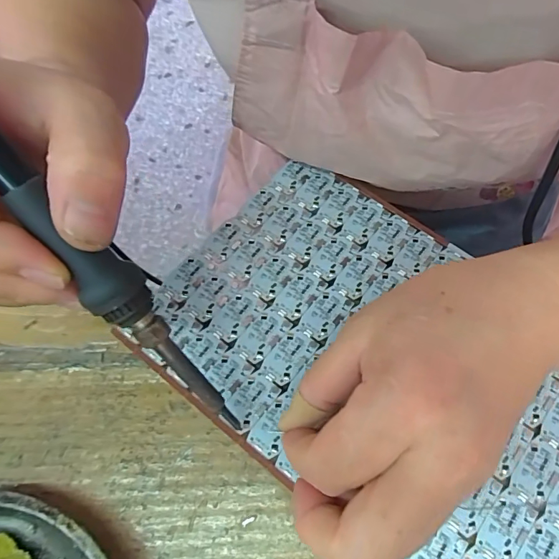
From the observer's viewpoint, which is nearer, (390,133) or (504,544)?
(504,544)

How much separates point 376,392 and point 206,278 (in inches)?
5.42

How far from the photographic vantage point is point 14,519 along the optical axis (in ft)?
0.628

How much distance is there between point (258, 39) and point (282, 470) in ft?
0.665

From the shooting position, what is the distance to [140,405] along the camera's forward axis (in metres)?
0.218

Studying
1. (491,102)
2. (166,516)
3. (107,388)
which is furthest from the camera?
(107,388)

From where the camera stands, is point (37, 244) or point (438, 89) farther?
point (438, 89)

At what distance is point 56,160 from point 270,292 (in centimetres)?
11.7

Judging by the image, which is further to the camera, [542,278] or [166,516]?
[166,516]

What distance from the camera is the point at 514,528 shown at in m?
0.169

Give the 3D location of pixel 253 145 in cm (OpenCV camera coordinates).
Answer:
(-2.2, -12.9, 43.3)

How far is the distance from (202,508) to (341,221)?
0.167 m

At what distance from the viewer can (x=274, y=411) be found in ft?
0.669

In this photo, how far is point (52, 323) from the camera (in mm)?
243

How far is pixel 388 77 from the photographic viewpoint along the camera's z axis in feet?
0.639

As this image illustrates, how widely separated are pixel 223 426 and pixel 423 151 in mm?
169

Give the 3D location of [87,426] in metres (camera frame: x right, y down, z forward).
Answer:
(-0.093, 0.073, 0.217)

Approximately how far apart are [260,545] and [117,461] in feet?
0.258

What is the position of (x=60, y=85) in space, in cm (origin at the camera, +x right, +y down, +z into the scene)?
(-7.3, -6.5, 16.1)

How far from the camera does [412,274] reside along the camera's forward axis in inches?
9.09

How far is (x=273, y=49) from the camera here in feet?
0.708

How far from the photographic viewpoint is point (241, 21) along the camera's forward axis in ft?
0.696

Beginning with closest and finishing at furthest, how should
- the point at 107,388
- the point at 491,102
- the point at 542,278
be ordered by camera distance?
1. the point at 542,278
2. the point at 491,102
3. the point at 107,388
